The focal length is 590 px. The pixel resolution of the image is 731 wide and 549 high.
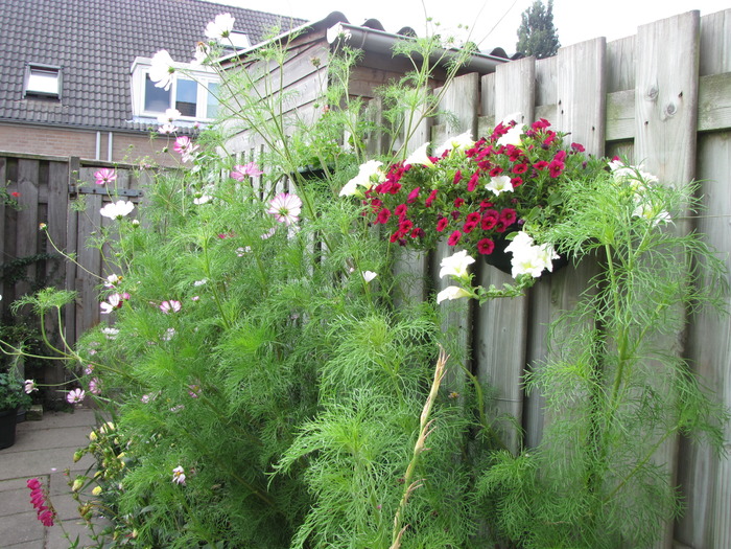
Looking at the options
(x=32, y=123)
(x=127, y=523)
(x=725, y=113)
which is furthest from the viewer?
(x=32, y=123)

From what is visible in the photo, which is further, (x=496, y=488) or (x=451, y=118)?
(x=451, y=118)

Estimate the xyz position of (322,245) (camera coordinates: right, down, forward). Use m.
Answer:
(-0.22, -0.15, 2.96)

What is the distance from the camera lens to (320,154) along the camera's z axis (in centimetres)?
257

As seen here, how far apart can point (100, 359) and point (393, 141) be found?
85.9 inches

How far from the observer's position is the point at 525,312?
202cm

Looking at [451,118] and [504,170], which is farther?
[451,118]

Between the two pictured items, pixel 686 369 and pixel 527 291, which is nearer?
pixel 686 369

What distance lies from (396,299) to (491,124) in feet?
2.81

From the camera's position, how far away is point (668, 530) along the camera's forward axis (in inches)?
63.9

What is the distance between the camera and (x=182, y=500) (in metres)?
2.19

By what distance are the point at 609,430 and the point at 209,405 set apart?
139cm

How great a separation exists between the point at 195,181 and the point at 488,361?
6.80 feet

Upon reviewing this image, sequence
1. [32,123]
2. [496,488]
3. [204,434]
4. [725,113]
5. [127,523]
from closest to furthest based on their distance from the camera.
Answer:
1. [725,113]
2. [496,488]
3. [204,434]
4. [127,523]
5. [32,123]

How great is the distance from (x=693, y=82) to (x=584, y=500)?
1138 millimetres

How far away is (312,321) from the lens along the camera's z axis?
82.7 inches

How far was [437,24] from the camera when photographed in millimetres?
2428

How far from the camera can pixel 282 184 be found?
11.7 ft

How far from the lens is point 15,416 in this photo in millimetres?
4414

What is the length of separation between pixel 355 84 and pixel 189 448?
2.05 meters

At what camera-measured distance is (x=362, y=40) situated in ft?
9.93

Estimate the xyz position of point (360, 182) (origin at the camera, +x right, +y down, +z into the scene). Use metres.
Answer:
(-0.02, -0.33, 2.10)

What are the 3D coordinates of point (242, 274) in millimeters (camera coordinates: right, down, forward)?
(-537, 0, 2574)
